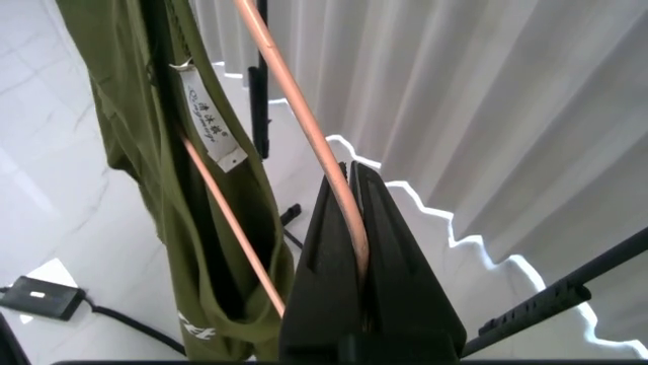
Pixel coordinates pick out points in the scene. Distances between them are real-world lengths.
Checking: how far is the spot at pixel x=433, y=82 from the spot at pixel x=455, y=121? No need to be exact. 16 centimetres
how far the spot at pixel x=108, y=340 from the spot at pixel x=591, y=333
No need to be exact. 168 centimetres
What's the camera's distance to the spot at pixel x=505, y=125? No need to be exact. 105 centimetres
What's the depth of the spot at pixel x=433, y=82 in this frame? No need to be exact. 115 centimetres
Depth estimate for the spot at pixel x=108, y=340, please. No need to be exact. 101 centimetres
